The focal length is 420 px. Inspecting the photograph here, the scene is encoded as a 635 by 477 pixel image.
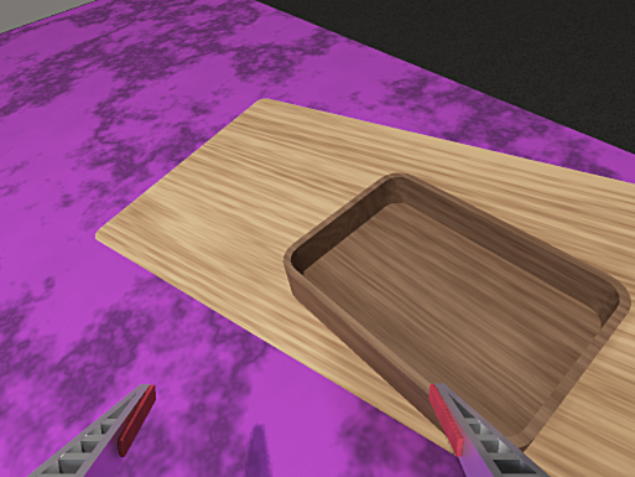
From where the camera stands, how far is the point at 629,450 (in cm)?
19.2

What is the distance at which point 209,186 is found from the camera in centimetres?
35.6

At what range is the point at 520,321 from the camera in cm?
23.6

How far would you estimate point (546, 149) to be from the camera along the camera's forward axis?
0.334 meters

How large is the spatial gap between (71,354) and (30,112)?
391mm

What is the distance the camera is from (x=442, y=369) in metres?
0.223

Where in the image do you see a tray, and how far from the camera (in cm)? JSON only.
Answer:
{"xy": [456, 302], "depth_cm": 24.8}

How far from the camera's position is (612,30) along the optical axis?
6.800 ft

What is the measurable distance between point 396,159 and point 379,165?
0.016m

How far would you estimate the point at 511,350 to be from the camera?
226 mm

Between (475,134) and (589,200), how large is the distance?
0.342 ft

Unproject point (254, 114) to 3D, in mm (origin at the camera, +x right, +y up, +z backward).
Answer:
(-66, 128, -426)

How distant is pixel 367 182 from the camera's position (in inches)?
13.13

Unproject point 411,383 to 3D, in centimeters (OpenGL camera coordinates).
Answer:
(4.4, -6.8, -19.9)
